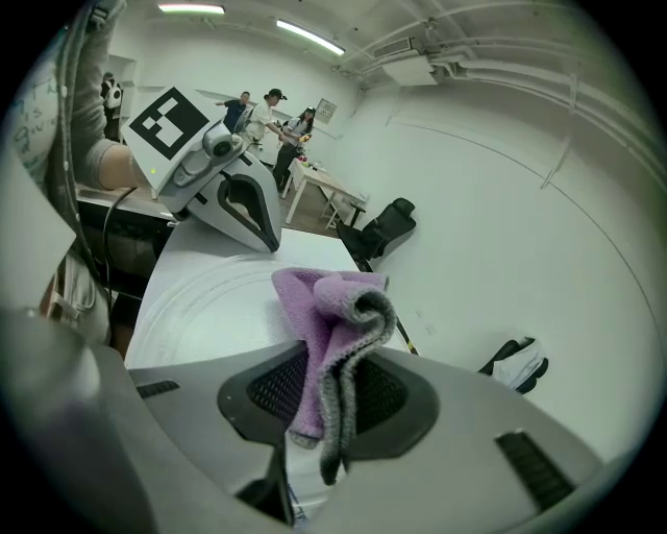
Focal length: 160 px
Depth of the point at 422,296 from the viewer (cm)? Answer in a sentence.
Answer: From where the picture was taken, the point at 422,296 is about 160.8 cm away.
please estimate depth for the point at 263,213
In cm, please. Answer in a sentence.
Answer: In this image, the depth of the point at 263,213 is roughly 16.3 cm.
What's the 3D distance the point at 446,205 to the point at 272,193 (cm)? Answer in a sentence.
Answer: distance from the point at 446,205 to the point at 272,193 is roughly 190.3 cm
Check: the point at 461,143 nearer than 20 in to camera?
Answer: No
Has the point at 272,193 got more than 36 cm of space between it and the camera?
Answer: No
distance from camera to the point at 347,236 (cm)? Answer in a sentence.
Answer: Seen from the camera, the point at 347,236 lies at a depth of 192.7 cm.
